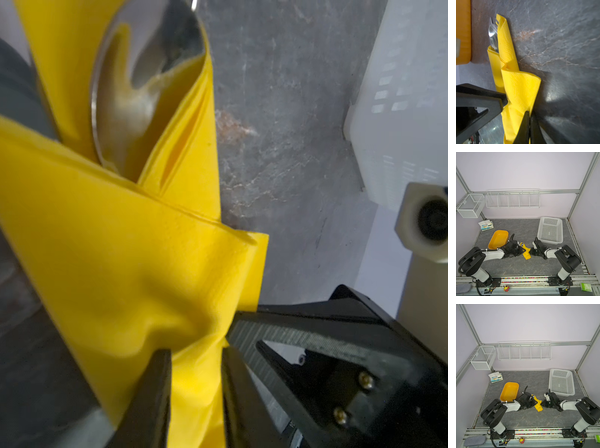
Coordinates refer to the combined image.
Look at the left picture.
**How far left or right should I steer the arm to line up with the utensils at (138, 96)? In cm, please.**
My estimate is 1.3 cm to the left.

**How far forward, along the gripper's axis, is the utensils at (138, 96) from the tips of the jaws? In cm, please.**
Roughly 1.6 cm.

